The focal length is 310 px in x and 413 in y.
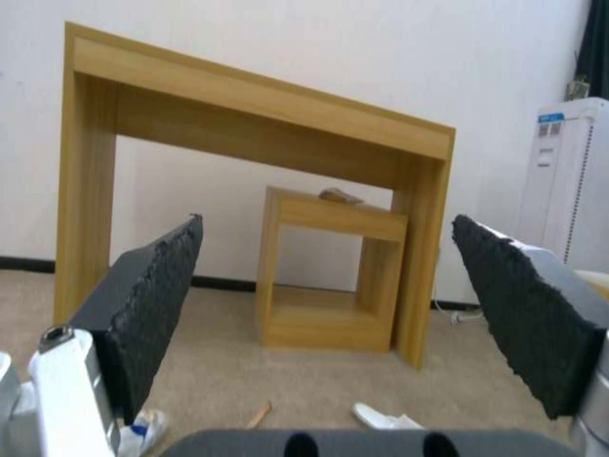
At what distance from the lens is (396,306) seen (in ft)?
4.723

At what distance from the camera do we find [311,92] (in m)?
1.079

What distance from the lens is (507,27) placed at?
194.0cm

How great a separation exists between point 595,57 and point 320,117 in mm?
2257

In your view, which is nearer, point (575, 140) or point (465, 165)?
point (575, 140)

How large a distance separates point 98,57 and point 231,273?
0.997 metres

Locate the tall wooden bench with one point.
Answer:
[253, 120]

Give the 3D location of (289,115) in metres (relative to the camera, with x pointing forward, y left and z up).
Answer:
(1.066, 0.057, 0.293)

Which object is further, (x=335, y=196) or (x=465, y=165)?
(x=465, y=165)

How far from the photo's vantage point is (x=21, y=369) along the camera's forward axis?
2.864 feet

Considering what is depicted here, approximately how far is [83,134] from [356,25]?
139.0 centimetres

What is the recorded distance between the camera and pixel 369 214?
1.285 meters

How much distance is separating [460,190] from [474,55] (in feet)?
2.079

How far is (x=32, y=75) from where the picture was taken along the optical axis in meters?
1.380

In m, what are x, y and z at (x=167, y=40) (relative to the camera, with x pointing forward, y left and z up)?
(1.501, 0.685, 0.696)

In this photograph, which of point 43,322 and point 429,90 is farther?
point 429,90

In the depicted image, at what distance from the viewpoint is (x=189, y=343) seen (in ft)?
3.807

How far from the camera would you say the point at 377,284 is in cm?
148.9
